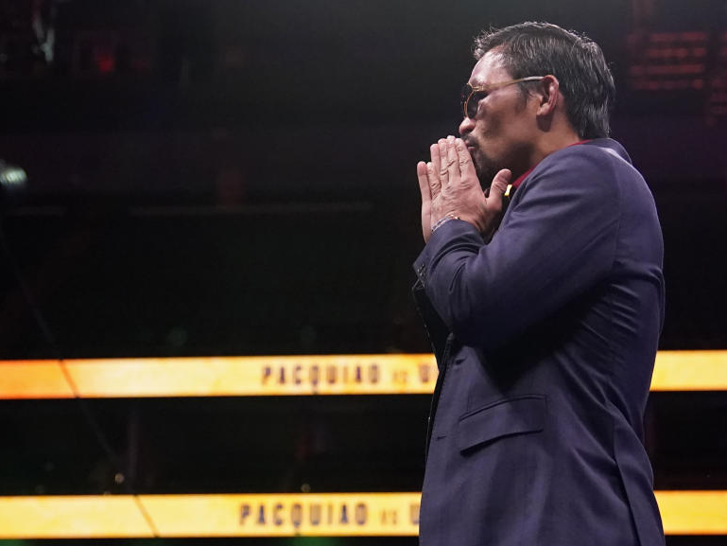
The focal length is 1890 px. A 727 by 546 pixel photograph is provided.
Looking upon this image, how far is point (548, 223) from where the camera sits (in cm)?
252

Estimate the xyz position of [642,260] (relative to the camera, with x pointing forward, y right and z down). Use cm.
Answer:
(265, 39, -2)

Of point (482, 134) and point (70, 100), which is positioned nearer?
point (482, 134)

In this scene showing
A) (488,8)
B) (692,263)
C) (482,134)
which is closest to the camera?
(482,134)

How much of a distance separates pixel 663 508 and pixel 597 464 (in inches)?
338

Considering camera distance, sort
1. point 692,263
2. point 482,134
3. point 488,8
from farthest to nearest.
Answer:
point 692,263 → point 488,8 → point 482,134

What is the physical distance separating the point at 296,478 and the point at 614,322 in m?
9.05

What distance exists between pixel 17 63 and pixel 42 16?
0.33 m

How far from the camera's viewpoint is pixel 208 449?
1248 centimetres

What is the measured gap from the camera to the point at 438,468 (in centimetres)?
257

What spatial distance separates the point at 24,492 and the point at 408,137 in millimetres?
3415

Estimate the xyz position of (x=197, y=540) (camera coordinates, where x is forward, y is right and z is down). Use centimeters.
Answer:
(1133, -100, 161)

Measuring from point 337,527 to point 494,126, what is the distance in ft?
26.8

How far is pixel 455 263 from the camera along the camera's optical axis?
257cm

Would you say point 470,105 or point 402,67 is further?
point 402,67

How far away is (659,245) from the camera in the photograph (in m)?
2.77

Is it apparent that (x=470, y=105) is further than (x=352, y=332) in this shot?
No

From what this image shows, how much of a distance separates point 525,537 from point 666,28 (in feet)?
25.8

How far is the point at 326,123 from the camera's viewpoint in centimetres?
1259

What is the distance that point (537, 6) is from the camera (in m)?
10.1

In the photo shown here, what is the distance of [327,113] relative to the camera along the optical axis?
40.7ft

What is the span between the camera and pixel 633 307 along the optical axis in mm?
2609

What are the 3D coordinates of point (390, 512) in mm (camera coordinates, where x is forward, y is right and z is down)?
(11150, 162, 1415)
